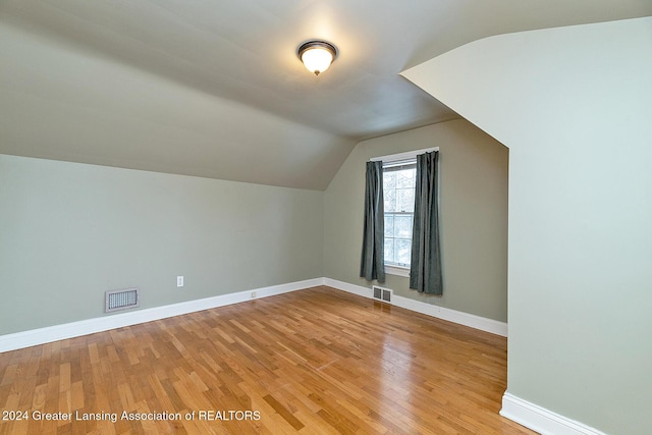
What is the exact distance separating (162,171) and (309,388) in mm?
3000

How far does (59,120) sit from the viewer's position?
244 centimetres

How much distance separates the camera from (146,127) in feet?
9.21

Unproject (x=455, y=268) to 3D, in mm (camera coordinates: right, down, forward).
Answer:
(1639, 643, 3373)

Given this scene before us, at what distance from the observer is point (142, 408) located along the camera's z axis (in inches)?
69.6

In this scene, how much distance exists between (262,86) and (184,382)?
2.63 metres

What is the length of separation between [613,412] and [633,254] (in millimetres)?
866

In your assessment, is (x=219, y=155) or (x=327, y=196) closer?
(x=219, y=155)

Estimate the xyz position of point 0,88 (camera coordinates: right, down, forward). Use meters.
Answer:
(-2.54, -1.01, 2.09)

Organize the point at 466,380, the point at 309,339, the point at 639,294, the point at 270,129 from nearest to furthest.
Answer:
the point at 639,294 → the point at 466,380 → the point at 309,339 → the point at 270,129

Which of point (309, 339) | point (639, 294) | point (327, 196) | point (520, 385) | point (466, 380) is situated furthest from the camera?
point (327, 196)

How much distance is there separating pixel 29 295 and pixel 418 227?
433cm

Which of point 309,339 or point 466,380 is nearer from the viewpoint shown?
point 466,380

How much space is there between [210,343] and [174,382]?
0.64 metres

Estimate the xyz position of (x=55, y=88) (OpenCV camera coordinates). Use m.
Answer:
(-2.23, -1.07, 2.21)

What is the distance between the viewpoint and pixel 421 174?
3.65 metres

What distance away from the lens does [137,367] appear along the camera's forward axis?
88.0 inches

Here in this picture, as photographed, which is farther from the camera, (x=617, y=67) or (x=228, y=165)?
(x=228, y=165)

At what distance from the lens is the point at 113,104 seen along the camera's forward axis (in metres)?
2.48

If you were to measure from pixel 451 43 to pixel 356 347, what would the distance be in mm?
2715

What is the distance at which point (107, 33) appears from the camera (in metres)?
1.83

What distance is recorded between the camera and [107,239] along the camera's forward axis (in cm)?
301

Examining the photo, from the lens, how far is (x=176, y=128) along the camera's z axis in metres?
2.96
